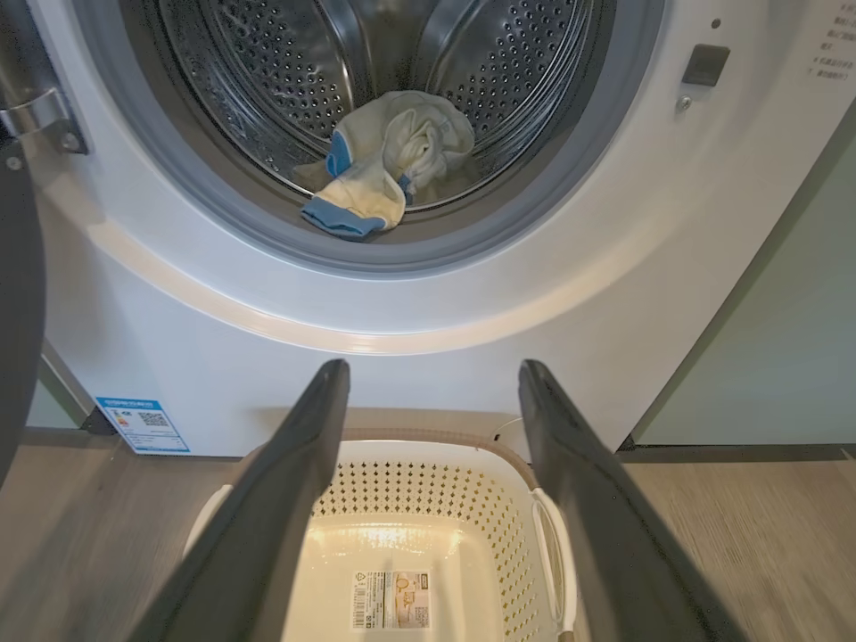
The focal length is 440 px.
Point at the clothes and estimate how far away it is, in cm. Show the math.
Position in the image: (390, 168)
Edges: (341, 121), (413, 196)
Apparent span = √((413 - 341)² + (196 - 121)²) = 104 px
True span ≈ 10.2 cm
Distance from the camera = focal length · true span / apparent span = 440 · 10.2 / 104 = 43.2 cm
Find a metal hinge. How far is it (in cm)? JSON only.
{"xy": [37, 125], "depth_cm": 25.0}
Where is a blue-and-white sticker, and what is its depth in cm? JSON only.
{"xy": [140, 426], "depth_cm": 49.2}
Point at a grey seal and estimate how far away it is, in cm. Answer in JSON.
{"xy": [440, 259], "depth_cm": 35.4}
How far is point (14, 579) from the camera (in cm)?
44.6
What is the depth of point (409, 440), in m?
0.442
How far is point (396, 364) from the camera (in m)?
0.416
